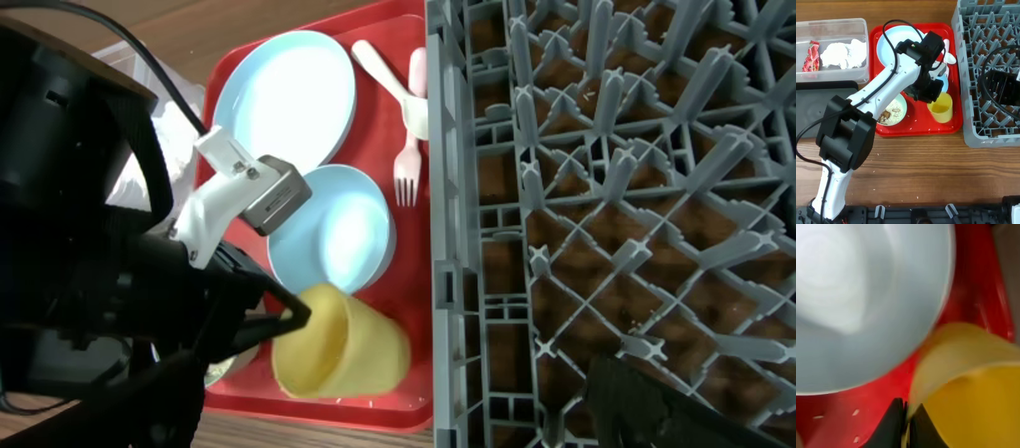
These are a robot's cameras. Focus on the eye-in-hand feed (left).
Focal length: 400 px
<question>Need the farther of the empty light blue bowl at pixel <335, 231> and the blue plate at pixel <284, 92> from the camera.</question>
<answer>the blue plate</answer>
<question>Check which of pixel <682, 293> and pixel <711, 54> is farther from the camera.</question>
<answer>pixel <682, 293></answer>
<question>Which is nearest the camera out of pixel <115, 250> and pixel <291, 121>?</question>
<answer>pixel <115, 250></answer>
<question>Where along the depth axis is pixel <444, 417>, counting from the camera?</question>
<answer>around 223 millimeters</answer>
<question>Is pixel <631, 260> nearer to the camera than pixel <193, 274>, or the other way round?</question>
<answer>pixel <193, 274></answer>
